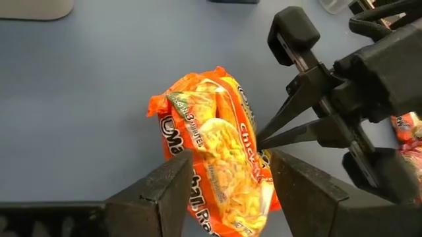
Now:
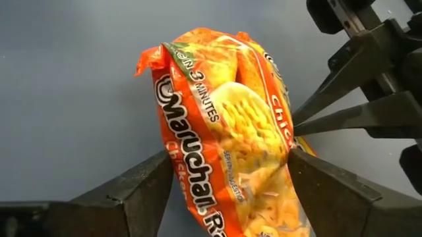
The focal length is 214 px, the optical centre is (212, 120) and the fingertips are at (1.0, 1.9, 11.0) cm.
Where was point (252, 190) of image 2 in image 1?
[229, 193]
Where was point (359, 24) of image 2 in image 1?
[302, 63]
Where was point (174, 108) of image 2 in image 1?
[174, 138]
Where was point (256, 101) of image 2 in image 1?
[230, 129]
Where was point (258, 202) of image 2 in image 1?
[232, 201]
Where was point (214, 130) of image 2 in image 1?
[201, 152]
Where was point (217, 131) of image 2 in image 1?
[203, 152]
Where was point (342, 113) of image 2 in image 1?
[294, 131]
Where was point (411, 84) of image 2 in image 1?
[338, 109]
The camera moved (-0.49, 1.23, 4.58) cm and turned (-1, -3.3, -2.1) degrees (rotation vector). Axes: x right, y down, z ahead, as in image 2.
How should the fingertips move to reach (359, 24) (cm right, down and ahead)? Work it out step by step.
Same point in image 1: (302, 63)
Lens distortion: small
Without the rotation = (302, 63) rotated by (1, 3.3, 2.1) degrees = (320, 61)
Parallax in x = 320 − 359 = -39 px
Pixels from centre = 320 − 212 = 108 px
Depth = (focal length × move right − pixels from centre × move ahead) ÷ parallax = (214 × (-0.49) − 108 × 4.58) ÷ (-39) = (-104.86 − 494.64) ÷ (-39) = -599.5 ÷ (-39) = 15.4 cm
Right of the camera ≈ 10.7 cm
Down from the camera ≈ -7.0 cm
Offset = (right, down, depth) − fingertips = (10.7, -7.0, 15.4) − (1.0, 1.9, 11.0) = (9.7, -8.9, 4.4) cm
If I closed now, would that point be between the fingertips? no
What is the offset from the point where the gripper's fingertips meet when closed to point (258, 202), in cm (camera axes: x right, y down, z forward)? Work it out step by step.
Same point in image 1: (232, 201)
Lens distortion: small, but the shift is too small to rely on once the turn is undone
Estimated depth ≈ 10.3 cm
Right of the camera = (x − centre x) × depth ÷ focal length = (258 − 212) × 10.3 ÷ 214 = 2.2 cm
Down from the camera = (y − centre y) × depth ÷ focal length = (202 − 120) × 10.3 ÷ 214 = 3.9 cm
Offset = (right, down, depth) − fingertips = (2.2, 3.9, 10.3) − (1.0, 1.9, 11.0) = (1.2, 2.0, -0.7) cm
If I closed now, would that point be between the fingertips? maybe
